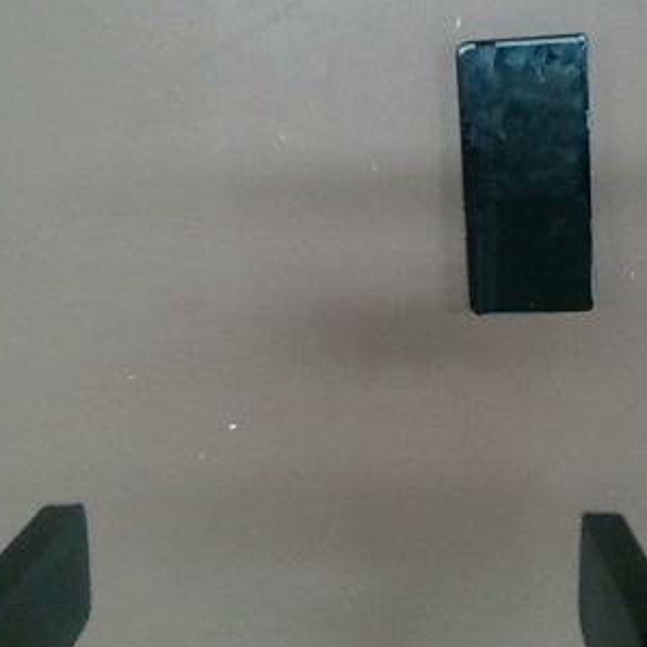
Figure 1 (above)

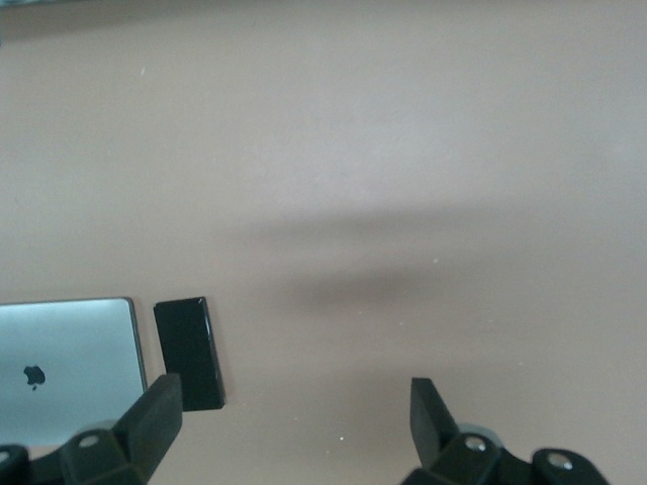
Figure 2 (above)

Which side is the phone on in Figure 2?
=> Left.
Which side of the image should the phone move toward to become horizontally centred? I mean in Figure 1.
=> Left.
